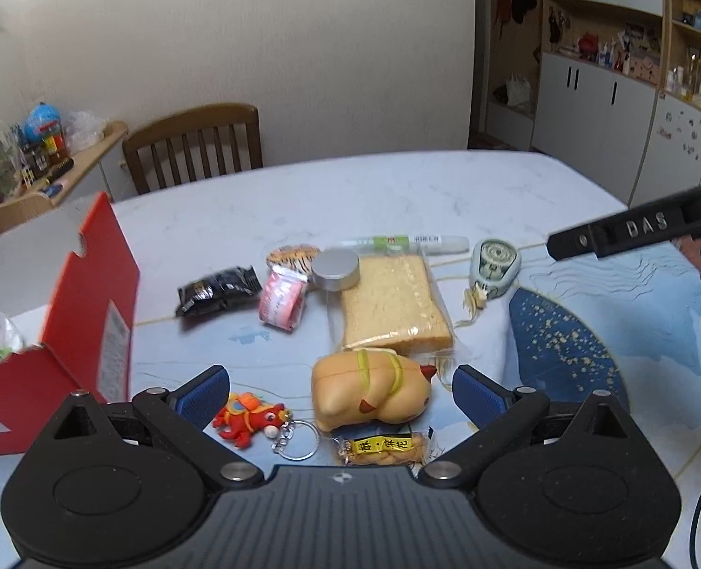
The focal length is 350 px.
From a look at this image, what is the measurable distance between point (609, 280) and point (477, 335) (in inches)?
7.92

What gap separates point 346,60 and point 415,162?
74.2 cm

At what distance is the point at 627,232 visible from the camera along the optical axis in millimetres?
118

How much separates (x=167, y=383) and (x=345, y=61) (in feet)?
3.737

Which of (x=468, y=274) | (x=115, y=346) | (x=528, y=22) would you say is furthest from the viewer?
(x=528, y=22)

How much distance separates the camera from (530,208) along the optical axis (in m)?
0.430

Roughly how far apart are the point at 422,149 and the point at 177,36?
1.002 metres

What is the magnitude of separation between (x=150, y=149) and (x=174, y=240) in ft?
2.587

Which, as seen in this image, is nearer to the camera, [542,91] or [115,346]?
[115,346]

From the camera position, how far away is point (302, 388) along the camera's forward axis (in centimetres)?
23.9

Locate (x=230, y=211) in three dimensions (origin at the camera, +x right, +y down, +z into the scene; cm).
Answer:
(-15.8, -9.6, 43.5)

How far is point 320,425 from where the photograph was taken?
0.642 ft

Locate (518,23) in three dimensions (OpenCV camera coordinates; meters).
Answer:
(1.436, -2.190, 2.052)

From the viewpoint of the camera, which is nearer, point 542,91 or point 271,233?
point 271,233

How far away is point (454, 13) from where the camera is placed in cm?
95.6

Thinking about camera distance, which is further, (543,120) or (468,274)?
(543,120)

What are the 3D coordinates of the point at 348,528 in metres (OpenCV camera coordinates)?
(0.000, 0.037, 0.044)

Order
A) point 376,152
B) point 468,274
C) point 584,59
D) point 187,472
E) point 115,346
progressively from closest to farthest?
point 187,472 < point 115,346 < point 468,274 < point 376,152 < point 584,59

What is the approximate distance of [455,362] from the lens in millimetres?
252

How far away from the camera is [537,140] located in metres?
2.228

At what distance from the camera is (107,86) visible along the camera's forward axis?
30.97 inches

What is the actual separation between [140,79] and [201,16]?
0.917ft

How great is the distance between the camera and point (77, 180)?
0.577 metres
